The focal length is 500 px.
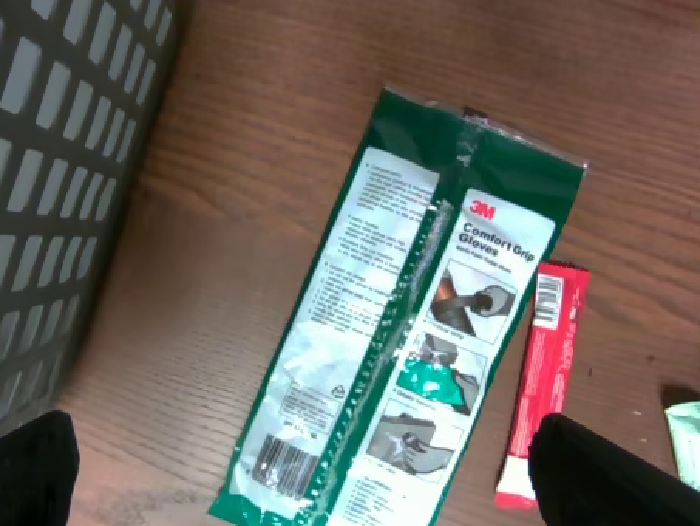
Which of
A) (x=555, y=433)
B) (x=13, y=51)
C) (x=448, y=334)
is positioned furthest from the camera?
(x=448, y=334)

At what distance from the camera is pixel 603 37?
1.106 ft

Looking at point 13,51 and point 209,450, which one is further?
point 209,450

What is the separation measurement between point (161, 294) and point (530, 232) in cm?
24.5

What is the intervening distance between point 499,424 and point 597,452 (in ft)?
0.892

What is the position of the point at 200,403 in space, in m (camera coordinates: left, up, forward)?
(0.103, -0.095, 0.333)

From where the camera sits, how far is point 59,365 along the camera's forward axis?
290 millimetres

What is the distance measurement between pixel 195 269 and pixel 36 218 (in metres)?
0.133

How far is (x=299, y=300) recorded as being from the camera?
1.072ft

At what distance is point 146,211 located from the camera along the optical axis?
1.090 feet

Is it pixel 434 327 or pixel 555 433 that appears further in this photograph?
pixel 434 327

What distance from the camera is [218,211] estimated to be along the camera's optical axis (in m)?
0.333

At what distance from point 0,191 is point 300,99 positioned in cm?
20.4

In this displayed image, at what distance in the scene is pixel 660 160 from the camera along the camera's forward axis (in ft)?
1.108

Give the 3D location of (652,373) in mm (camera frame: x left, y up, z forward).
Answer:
(-191, -70, 338)

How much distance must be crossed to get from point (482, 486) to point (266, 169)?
25.2cm

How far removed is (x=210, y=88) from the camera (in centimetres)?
33.3

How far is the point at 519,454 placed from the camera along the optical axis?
1.068 ft

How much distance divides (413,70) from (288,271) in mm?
156

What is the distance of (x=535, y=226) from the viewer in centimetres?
33.0

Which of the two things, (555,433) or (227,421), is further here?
(227,421)

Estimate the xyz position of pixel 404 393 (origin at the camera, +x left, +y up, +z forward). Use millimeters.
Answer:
(-33, -82, 322)

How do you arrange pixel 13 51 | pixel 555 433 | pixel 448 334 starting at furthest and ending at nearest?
pixel 448 334, pixel 13 51, pixel 555 433
